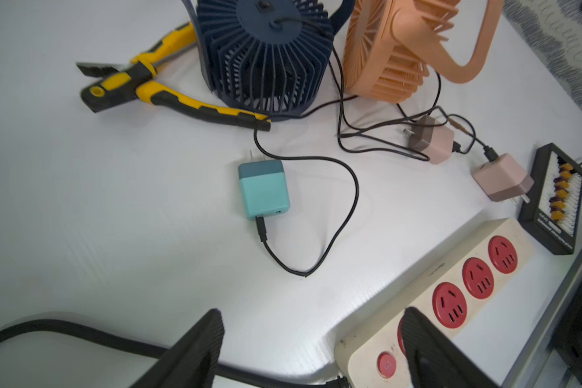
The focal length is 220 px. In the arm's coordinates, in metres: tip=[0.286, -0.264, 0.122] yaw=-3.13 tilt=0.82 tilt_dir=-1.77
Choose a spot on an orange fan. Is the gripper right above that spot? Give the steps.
Orange fan: pixel (393, 39)
Going straight down, the gripper lands at: (285, 296)
Error right in the picture ≈ 0.072 m
Error up in the picture ≈ 0.187 m
Picture right, in the arm's axes = (cos(yaw), sin(yaw)) = (cos(-3.13), sin(-3.13)) = (-1.000, -0.012)
Picture up, in the arm's axes = (-sin(yaw), cos(yaw)) = (0.012, -1.000)
Move = error right * picture right + error up * picture up = 0.072 * (-1.000, -0.012) + 0.187 * (0.012, -1.000) = (-0.070, -0.188) m
Goal = tip + move = (0.286, -0.264) + (-0.070, -0.188) = (0.216, -0.452) m
Distance to move = sqrt((-0.070)^2 + (-0.188)^2) = 0.201 m
Lined up (within 0.02 m)? 0.201 >= 0.02, so no
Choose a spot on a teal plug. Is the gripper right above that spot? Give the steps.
Teal plug: pixel (262, 177)
Going straight down, the gripper lands at: (285, 296)
Error right in the picture ≈ -0.026 m
Error up in the picture ≈ 0.095 m
Picture right, in the arm's axes = (cos(yaw), sin(yaw)) = (cos(-3.13), sin(-3.13)) = (-1.000, -0.012)
Picture up, in the arm's axes = (-sin(yaw), cos(yaw)) = (0.012, -1.000)
Move = error right * picture right + error up * picture up = -0.026 * (-1.000, -0.012) + 0.095 * (0.012, -1.000) = (0.027, -0.095) m
Goal = tip + move = (0.286, -0.264) + (0.027, -0.095) = (0.313, -0.359) m
Distance to move = sqrt(0.027^2 + (-0.095)^2) = 0.099 m
Lined up (within 0.02 m)? 0.099 >= 0.02, so no
